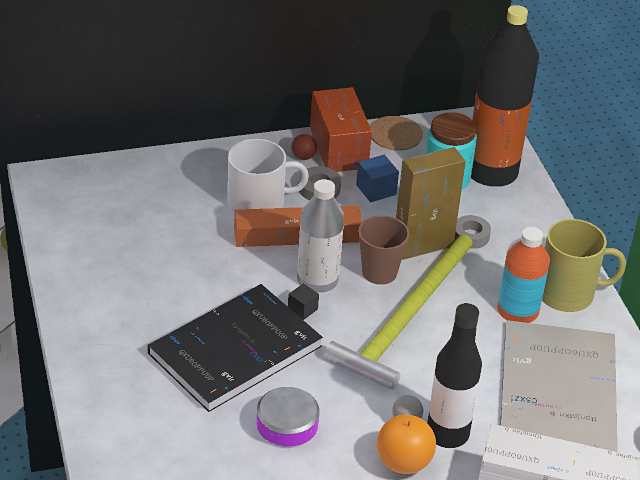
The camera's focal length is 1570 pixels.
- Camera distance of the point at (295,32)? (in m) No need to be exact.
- 2.6 m
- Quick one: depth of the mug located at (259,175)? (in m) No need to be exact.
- 2.4 m
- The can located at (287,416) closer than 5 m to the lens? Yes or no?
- Yes
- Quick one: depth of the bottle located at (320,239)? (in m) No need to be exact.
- 2.3 m
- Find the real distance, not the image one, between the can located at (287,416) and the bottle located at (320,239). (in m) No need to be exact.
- 0.3 m
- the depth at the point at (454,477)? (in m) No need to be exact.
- 2.1 m
